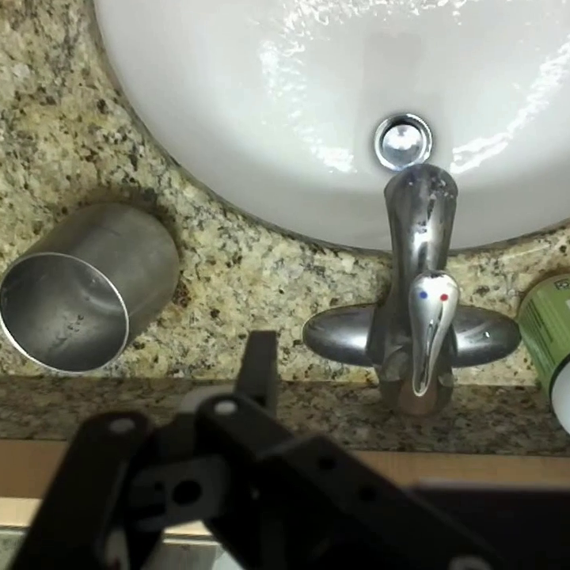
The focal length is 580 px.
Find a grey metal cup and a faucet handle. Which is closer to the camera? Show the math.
Grey metal cup: pixel (88, 286), depth ≈ 39.5 cm
Faucet handle: pixel (432, 302), depth ≈ 31.5 cm
Compare the depths: 31.5 < 39.5
Closer: faucet handle
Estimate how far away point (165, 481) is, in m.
0.11
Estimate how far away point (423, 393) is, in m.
0.35
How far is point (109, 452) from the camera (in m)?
0.10
